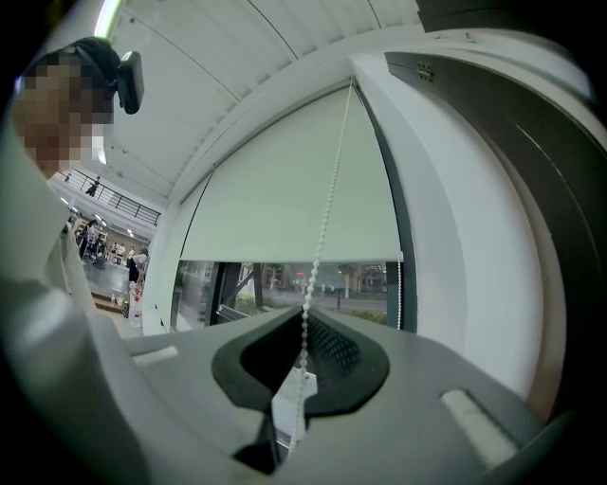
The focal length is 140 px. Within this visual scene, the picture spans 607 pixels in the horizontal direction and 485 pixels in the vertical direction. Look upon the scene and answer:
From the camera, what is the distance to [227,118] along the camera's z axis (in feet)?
3.679

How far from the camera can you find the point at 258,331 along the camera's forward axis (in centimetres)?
7.2

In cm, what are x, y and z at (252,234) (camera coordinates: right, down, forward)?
(-22.8, -2.3, 57.4)

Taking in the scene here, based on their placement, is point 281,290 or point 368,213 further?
point 281,290

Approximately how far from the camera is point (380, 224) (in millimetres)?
331

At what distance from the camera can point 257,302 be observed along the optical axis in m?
0.608

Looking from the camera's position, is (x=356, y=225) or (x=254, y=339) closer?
(x=254, y=339)

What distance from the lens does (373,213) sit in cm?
34.9

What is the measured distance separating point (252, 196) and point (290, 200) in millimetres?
283

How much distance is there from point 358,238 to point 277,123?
3.928 feet

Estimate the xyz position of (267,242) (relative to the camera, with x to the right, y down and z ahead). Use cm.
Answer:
(-14.4, 0.7, 51.0)

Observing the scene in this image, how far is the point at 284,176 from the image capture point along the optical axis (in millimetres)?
610

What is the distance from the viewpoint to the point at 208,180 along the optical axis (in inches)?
58.19

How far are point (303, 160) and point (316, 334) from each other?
645 mm

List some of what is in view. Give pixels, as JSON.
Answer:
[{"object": "white bead chain", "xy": [313, 276]}]

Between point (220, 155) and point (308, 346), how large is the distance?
1.965m

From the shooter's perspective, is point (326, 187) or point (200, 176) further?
point (200, 176)

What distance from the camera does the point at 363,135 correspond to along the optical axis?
46.1 cm
